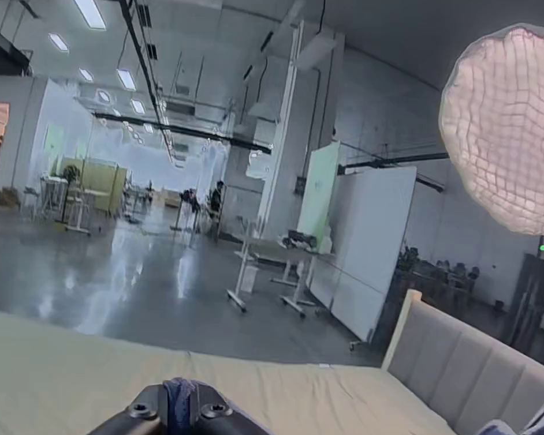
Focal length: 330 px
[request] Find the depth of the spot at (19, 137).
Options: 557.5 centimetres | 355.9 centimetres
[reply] 557.5 centimetres
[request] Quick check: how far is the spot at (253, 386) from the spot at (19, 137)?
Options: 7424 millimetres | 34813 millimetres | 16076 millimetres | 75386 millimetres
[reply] 7424 millimetres
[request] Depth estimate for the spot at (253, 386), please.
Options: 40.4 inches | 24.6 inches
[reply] 40.4 inches
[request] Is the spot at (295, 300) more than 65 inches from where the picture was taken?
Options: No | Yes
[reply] Yes
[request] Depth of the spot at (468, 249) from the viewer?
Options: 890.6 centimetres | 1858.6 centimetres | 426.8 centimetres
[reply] 890.6 centimetres
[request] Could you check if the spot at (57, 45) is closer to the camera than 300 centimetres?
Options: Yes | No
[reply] No
